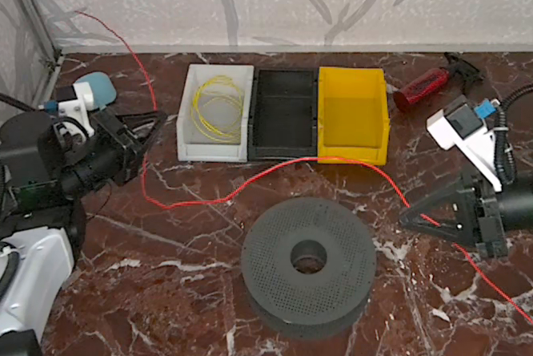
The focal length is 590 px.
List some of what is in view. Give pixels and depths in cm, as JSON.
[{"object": "grey cable spool", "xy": [311, 306], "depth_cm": 82.4}, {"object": "red black spray bottle", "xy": [416, 87], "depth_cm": 112.7}]
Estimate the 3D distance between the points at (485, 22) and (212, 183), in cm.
65.8
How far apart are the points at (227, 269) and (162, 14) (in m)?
0.556
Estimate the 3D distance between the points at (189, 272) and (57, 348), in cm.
21.2
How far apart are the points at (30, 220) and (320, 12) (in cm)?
74.0
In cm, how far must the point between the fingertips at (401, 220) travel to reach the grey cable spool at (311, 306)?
27.5
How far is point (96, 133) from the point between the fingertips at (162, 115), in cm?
10.3
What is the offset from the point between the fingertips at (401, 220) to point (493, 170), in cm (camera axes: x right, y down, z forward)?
7.9, -5.9, -5.8
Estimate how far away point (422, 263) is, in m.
0.936
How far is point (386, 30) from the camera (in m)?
1.249
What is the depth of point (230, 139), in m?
1.071
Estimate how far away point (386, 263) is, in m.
0.939
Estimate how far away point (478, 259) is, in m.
0.947
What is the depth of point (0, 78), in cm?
110.1
